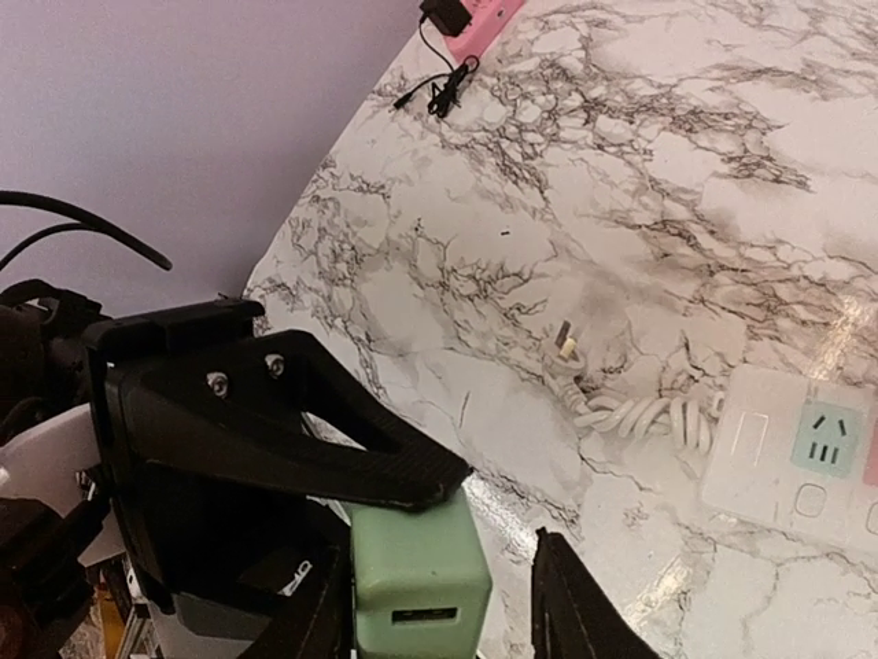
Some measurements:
- Robot self-check: advance 14 centimeters in gripper direction; still short of the power strip seen at <793, 459>?
(1) Yes
(2) No
- 2
- Find the left/right offset of the power strip seen at <793, 459> relative to the tips of the gripper.
(1) 18.0 centimeters right
(2) 18.0 centimeters left
- 1
